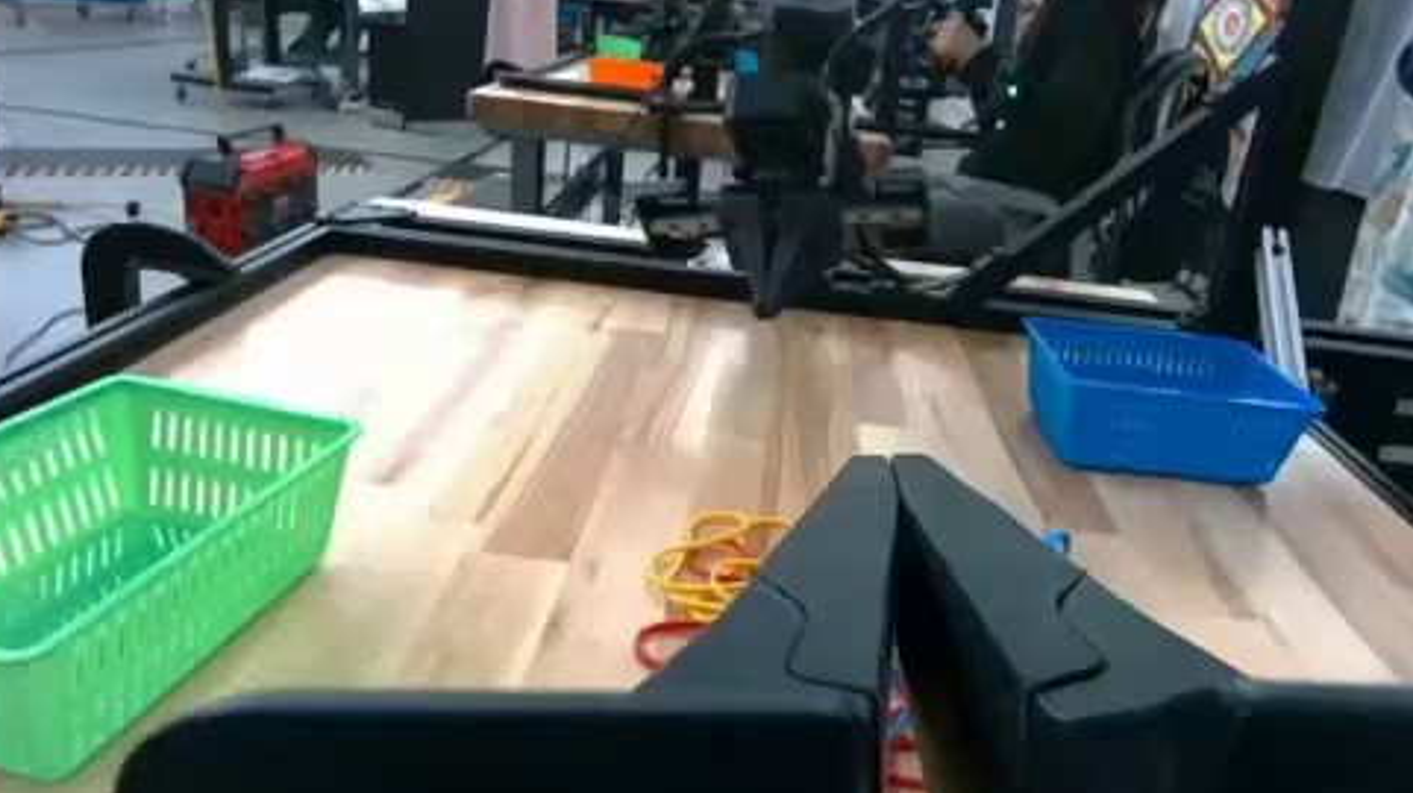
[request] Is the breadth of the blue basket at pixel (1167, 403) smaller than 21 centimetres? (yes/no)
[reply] yes
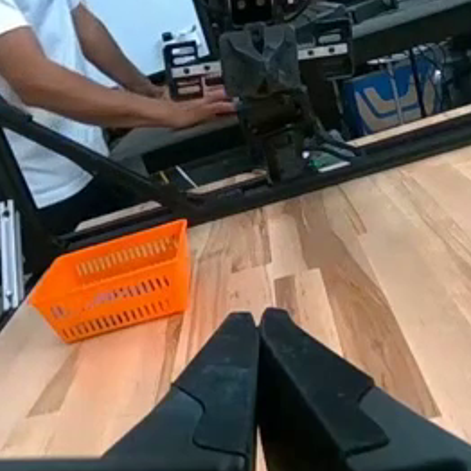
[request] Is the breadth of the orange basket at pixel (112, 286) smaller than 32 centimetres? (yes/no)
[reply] yes
